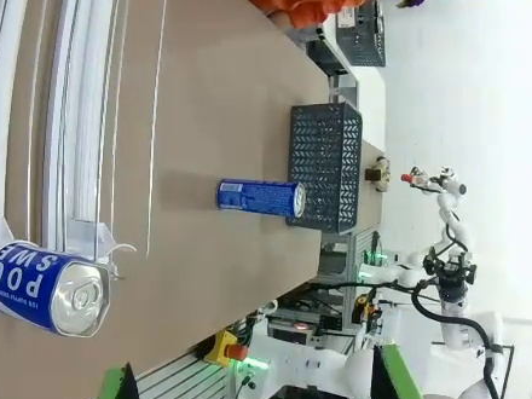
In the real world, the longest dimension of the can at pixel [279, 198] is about 13.9 cm.
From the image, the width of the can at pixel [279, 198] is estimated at 4.8 cm.
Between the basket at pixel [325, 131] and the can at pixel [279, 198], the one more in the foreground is the can.
